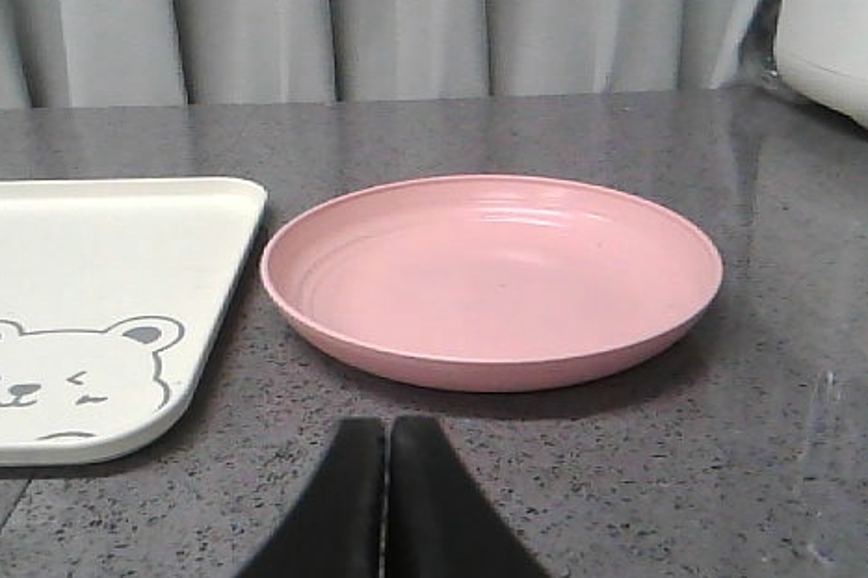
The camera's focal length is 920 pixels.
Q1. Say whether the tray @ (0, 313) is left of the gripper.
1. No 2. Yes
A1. 2

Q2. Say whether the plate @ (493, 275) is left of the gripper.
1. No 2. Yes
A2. 1

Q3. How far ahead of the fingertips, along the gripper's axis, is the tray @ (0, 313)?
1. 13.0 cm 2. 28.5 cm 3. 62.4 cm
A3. 2

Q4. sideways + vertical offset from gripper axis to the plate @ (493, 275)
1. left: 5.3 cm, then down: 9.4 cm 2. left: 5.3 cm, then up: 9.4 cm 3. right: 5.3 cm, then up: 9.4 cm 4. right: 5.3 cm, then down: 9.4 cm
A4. 4

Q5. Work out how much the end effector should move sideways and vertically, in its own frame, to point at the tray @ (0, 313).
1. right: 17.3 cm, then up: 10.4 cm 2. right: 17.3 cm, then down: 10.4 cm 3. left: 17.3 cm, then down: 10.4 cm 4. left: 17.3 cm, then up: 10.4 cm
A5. 3

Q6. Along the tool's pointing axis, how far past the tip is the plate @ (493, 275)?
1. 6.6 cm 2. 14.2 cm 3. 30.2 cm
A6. 3

